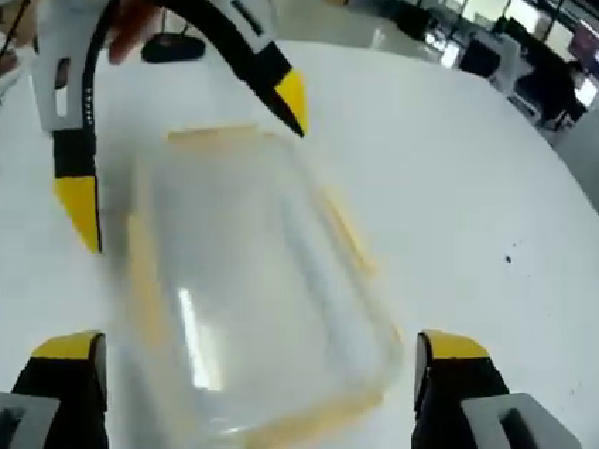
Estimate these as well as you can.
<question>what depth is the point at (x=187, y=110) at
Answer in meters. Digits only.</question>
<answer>0.31</answer>
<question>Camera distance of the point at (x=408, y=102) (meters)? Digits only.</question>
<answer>0.46</answer>
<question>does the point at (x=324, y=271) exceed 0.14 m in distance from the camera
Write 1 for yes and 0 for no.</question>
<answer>1</answer>
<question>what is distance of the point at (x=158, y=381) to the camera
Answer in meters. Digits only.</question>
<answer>0.16</answer>
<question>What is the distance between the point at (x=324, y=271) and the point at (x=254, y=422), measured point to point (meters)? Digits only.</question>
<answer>0.13</answer>
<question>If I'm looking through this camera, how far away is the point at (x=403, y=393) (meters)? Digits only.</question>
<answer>0.19</answer>
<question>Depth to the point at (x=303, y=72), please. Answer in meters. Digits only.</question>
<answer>0.42</answer>
